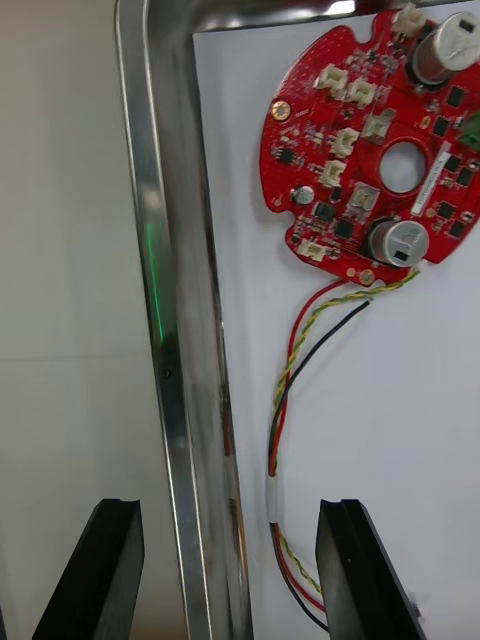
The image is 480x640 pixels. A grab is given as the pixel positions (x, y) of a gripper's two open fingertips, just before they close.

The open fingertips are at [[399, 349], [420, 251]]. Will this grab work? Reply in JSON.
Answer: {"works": false, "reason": "finger_hits_object"}

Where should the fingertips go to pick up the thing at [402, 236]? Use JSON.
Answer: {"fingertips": [[379, 291], [402, 189]]}

